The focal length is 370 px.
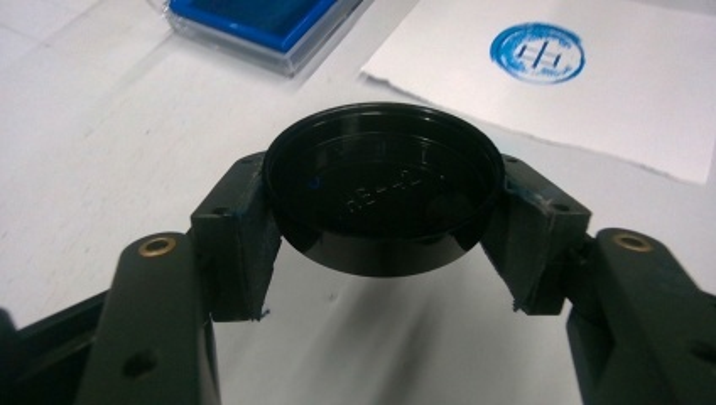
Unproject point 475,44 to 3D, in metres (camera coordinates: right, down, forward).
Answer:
(0.059, -0.079, 0.183)

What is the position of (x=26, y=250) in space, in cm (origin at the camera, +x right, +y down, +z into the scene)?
(-13.8, 2.0, 15.1)

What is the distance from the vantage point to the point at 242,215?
6.9cm

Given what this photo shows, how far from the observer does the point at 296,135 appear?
0.290 feet

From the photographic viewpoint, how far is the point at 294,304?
130 mm

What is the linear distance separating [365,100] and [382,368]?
0.116 metres

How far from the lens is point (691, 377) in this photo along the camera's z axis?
0.043 m

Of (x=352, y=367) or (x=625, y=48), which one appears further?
(x=625, y=48)

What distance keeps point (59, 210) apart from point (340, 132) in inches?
5.68

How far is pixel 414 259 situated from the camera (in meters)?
0.068

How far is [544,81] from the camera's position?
0.167 meters

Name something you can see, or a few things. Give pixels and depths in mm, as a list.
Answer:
- black cap [384, 186]: 93 mm

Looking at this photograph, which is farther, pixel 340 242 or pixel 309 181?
pixel 309 181

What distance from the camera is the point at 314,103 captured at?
0.574 ft

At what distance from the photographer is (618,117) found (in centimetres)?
15.4

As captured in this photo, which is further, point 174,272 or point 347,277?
point 347,277

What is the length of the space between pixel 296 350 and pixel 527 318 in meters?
0.077

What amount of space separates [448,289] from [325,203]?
6.1 centimetres
